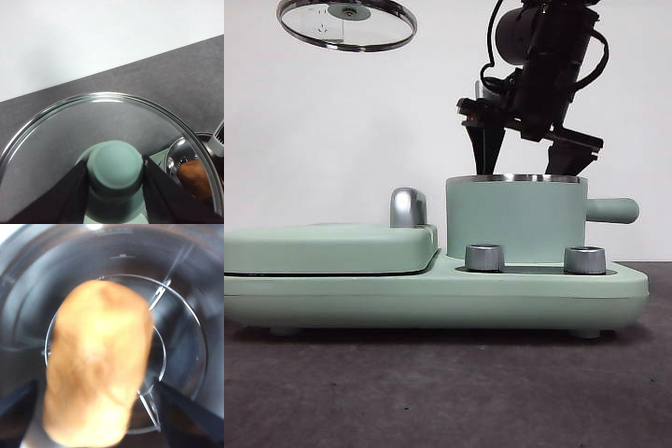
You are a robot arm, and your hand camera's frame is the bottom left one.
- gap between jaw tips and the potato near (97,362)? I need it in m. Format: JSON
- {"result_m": 0.032}
